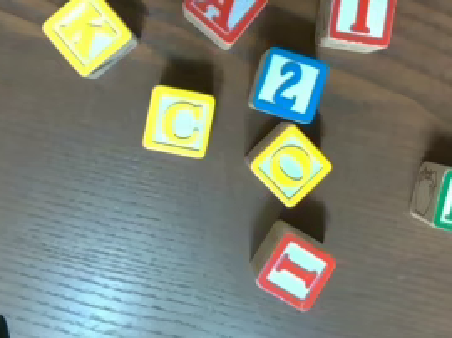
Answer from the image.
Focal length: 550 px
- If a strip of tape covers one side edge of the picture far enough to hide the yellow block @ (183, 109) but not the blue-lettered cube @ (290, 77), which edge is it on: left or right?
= left
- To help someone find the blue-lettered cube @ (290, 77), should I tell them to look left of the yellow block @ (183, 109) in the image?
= no
